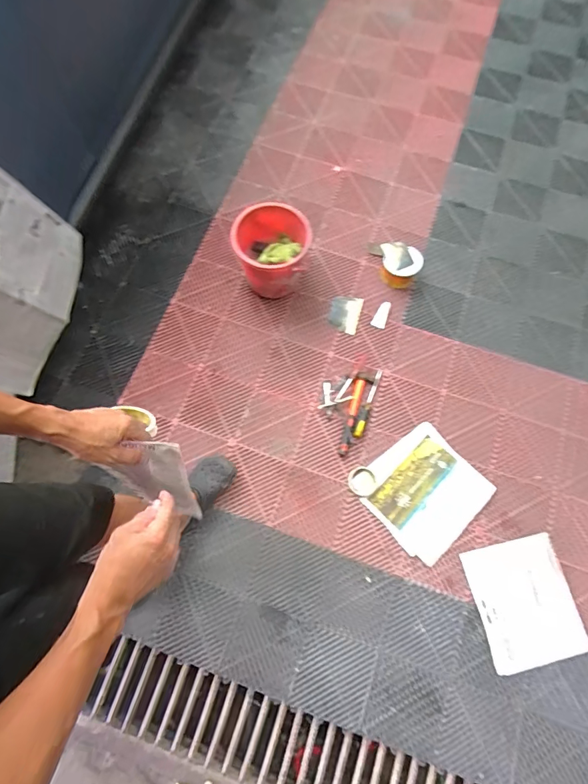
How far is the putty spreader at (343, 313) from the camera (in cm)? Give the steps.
Opposite edges: (355, 297), (345, 334)
Physical size ≈ 13.6 cm
Size in pixels = √((355 − 345)² + (334 − 297)²) = 38 px
Focal length ≈ 410 px
Distance = focal length × physical size / size in pixels = 410 × 13.6 / 38 = 146.7 cm
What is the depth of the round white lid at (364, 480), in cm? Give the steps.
Opposite edges: (362, 466), (362, 497)
Physical size ≈ 9.6 cm
Size in pixels = 497 − 466 = 31 px
Distance = focal length × physical size / size in pixels = 410 × 9.6 / 31 = 127.0 cm
